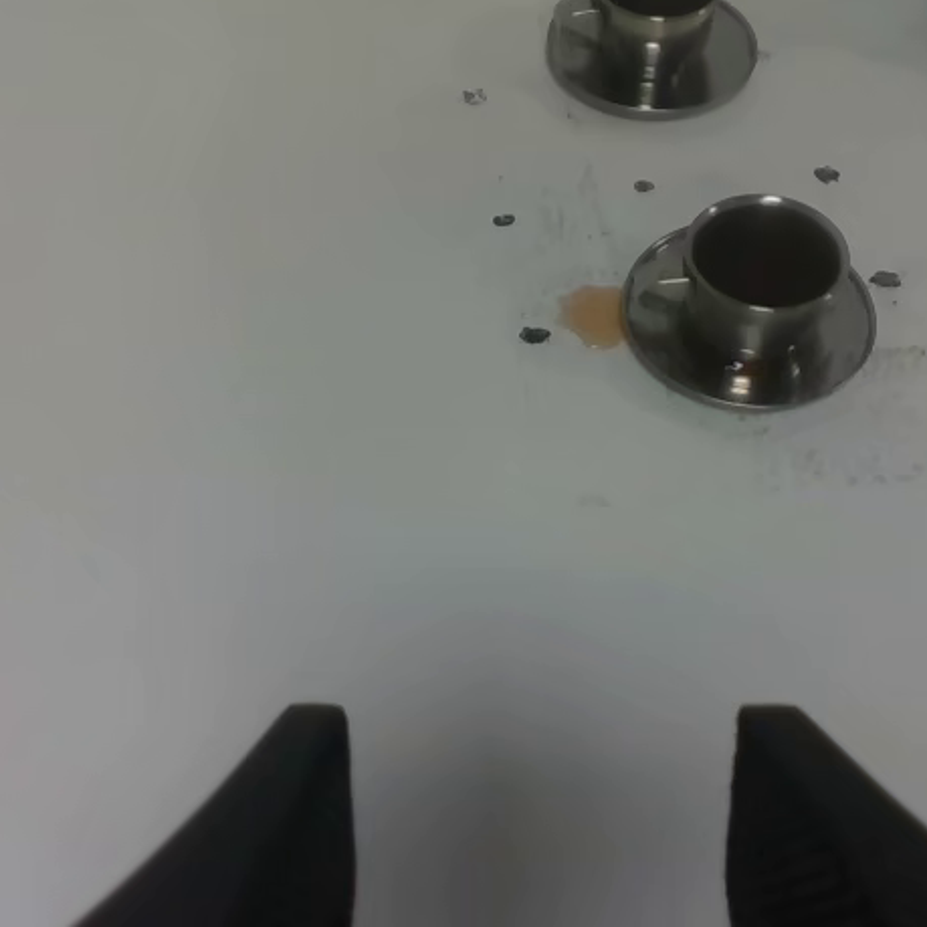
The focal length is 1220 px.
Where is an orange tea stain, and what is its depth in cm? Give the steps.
Location: (592, 310)
Opposite edges: (560, 317), (621, 317)
Size in the image = 621 − 560 = 61 px
Physical size ≈ 2.3 cm
Distance from the camera = focal length × physical size ÷ size in the image = 1220 × 2.3 ÷ 61 = 46.0 cm
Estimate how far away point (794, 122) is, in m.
0.530
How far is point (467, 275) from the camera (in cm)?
47.2
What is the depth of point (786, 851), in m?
0.103
